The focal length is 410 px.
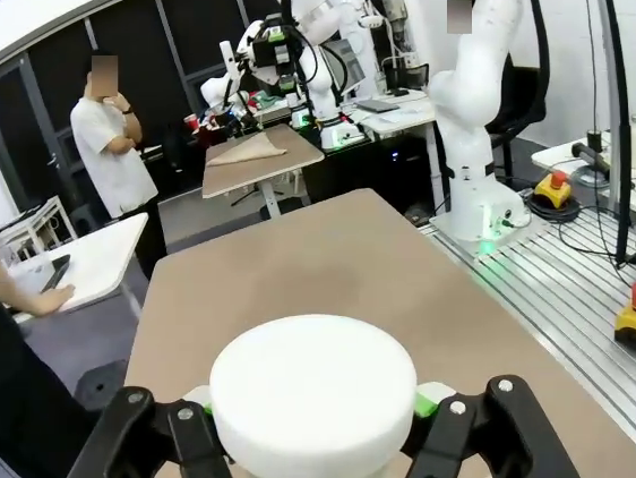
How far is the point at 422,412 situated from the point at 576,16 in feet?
10.307

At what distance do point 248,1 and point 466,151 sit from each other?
4.424 meters

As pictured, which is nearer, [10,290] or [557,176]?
[10,290]

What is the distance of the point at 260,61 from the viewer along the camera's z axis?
2.249ft

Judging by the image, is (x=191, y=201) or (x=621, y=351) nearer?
(x=621, y=351)

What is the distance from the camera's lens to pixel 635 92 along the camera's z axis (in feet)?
6.448

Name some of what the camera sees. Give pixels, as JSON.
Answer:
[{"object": "stopper", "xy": [310, 399]}]

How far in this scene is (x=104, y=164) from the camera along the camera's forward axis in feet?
6.695

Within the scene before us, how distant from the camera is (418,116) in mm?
2016

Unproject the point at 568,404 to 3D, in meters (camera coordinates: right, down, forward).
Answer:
(0.278, 0.183, 0.368)

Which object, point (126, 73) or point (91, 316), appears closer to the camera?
point (91, 316)

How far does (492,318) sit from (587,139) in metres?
0.929

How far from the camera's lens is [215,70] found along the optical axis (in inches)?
179.29

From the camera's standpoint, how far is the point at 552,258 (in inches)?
31.74

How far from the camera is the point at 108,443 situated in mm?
87

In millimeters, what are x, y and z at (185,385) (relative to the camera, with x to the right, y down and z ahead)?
(-201, 221, 570)

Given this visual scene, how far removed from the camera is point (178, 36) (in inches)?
167.95

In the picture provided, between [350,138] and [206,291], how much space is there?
136.1 centimetres
